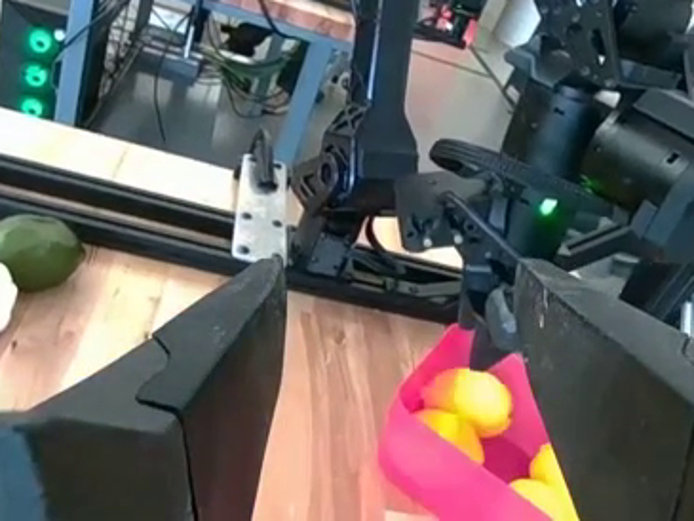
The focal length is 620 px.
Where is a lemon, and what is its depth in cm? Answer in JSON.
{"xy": [464, 390], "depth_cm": 45.8}
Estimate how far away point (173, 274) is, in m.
0.532
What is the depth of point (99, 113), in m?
2.154
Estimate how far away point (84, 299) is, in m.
0.474
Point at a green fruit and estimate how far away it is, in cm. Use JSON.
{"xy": [29, 242], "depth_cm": 44.5}
